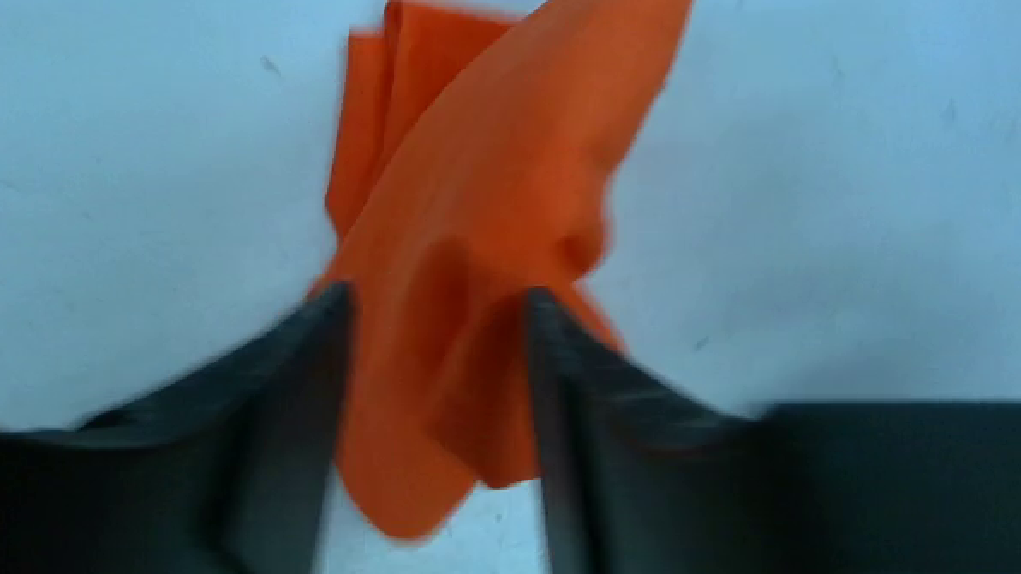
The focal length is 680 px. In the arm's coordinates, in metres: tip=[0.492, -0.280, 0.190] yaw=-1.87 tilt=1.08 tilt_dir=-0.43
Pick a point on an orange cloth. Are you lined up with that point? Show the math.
Orange cloth: pixel (463, 211)
Where the gripper would land if lowered straight down: (411, 310)
Gap right in the image ≈ 0.012 m
Gap up in the image ≈ 0.026 m
Image right, in the arm's axes = (cos(yaw), sin(yaw)) = (cos(-1.87), sin(-1.87)) = (-0.295, -0.956)
Image up, in the arm's axes = (-sin(yaw), cos(yaw)) = (0.956, -0.295)
Move = gap right · image right + gap up · image up = 0.012 · (-0.295, -0.956) + 0.026 · (0.956, -0.295) = (0.021, -0.019) m
New position = tip + move = (0.492, -0.280) + (0.021, -0.019) = (0.513, -0.299) m
Length of the move = √(0.021² + (-0.019)²) = 0.028 m
Lined up (within 0.02 m)? 0.028 ≥ 0.02, so no
